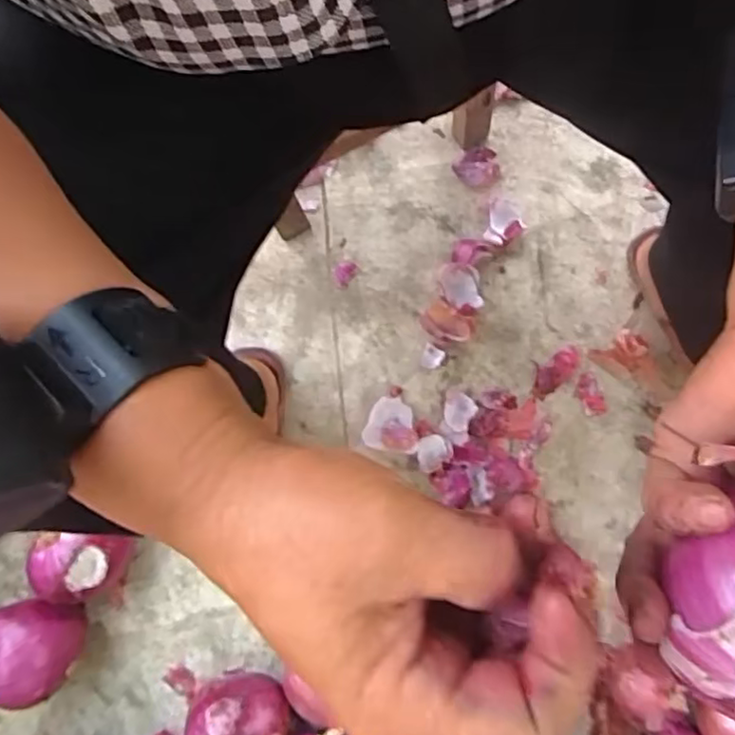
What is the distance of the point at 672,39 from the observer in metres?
0.570

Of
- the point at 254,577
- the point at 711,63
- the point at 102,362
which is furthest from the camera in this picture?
the point at 711,63

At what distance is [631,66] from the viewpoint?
60.6 centimetres

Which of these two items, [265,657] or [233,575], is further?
[265,657]

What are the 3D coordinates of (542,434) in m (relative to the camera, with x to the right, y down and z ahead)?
(0.198, 0.073, 0.678)

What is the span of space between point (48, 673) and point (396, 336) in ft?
1.520

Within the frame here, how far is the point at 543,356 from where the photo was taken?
699 mm

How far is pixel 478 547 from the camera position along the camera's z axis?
0.166m

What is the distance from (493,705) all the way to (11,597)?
68.5 cm

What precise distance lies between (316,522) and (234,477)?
1.17 inches

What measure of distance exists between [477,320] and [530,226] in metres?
0.138

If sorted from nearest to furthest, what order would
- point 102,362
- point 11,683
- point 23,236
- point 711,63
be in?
point 102,362 → point 23,236 → point 711,63 → point 11,683

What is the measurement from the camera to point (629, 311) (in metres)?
0.697

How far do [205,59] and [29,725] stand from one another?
0.690 m

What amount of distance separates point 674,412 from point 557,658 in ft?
0.357

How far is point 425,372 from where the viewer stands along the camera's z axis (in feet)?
2.343

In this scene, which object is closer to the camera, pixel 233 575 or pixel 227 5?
pixel 233 575

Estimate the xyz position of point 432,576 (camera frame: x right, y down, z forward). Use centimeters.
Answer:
(1.8, 5.4, 16.4)

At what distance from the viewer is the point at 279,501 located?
173 mm

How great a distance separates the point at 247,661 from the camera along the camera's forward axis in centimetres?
67.1

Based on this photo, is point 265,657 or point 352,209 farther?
point 352,209

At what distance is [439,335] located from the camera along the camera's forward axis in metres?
0.709

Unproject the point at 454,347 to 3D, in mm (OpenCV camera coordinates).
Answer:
(104, -25, 711)
